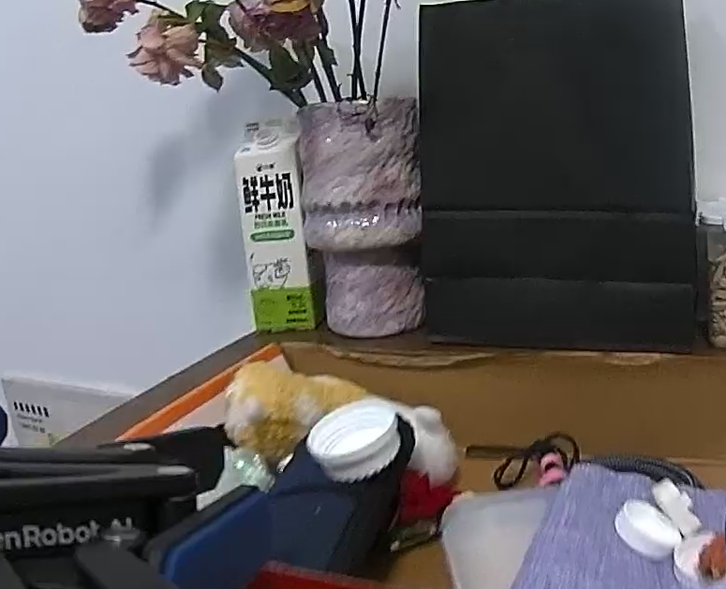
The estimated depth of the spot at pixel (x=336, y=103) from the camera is 66.7 cm.
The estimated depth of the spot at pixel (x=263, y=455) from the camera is 37.0 cm.
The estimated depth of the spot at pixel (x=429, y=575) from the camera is 31.1 cm.
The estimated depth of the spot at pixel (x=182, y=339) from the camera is 102.2 cm.
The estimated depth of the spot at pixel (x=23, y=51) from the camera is 106.6 cm.
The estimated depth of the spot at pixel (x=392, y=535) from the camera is 32.0 cm.
